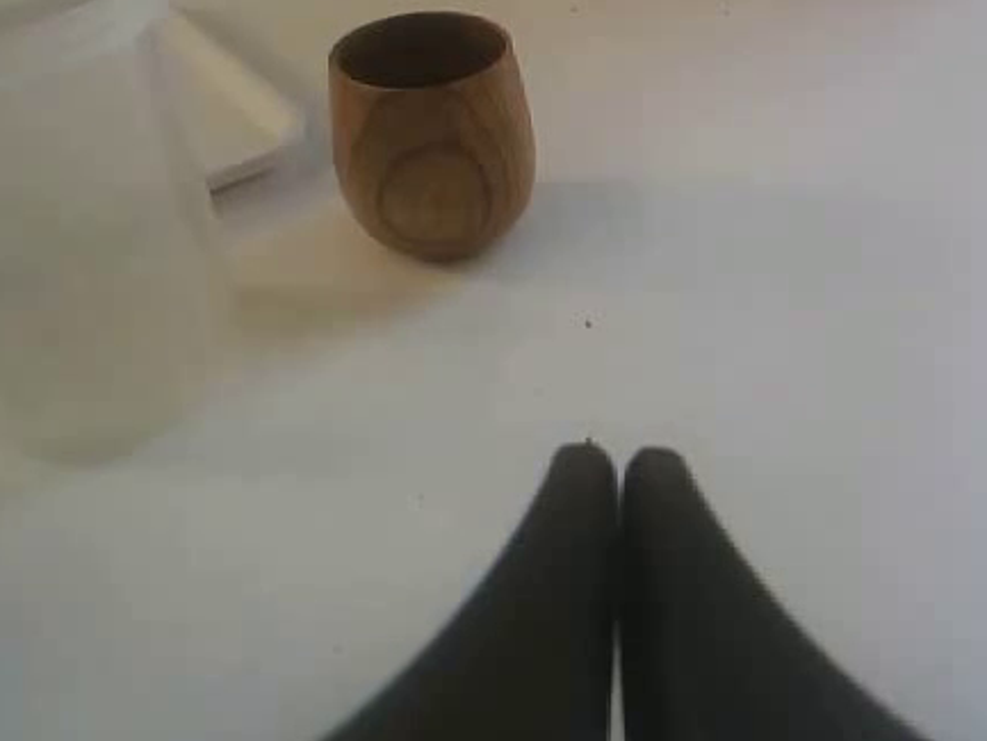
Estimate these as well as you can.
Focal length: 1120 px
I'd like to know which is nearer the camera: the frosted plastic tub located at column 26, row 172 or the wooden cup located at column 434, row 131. frosted plastic tub
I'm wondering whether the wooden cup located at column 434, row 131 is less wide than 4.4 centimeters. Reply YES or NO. NO
